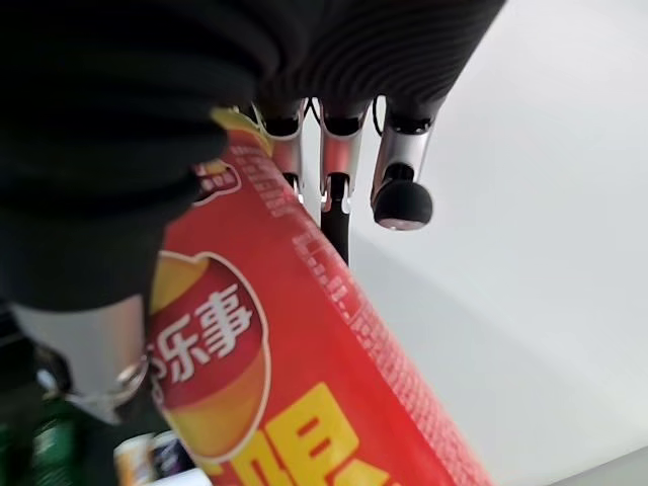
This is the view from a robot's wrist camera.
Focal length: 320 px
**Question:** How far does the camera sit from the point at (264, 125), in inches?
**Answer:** about 4.8 inches

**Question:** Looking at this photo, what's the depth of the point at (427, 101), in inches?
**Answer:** about 3.5 inches

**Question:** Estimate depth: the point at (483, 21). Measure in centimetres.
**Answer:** about 6.1 centimetres

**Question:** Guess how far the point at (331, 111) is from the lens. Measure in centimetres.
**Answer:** about 11.9 centimetres

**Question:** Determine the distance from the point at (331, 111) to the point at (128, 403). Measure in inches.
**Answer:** about 4.4 inches

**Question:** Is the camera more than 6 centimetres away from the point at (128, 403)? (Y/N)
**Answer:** Y

